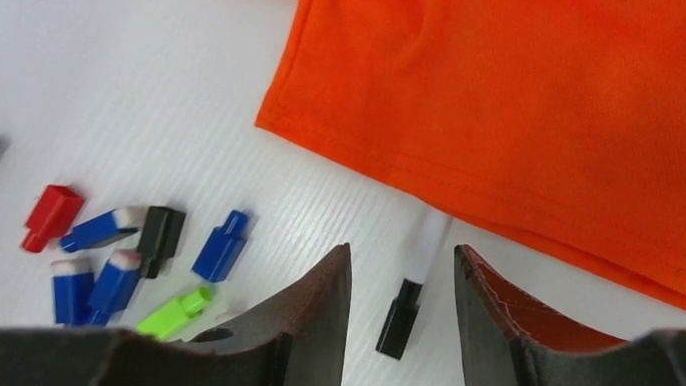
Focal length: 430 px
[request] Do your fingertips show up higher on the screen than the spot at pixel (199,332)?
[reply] Yes.
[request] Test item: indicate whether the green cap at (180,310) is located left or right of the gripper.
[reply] Left.
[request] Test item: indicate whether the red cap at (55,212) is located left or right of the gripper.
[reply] Left.
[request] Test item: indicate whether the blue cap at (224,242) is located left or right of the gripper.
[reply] Left.
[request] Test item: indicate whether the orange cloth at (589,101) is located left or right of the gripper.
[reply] Right.
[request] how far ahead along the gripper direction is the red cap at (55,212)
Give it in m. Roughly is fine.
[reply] 0.04 m.
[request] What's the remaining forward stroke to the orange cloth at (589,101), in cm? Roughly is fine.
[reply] 6 cm.
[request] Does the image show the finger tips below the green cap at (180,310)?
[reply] No.
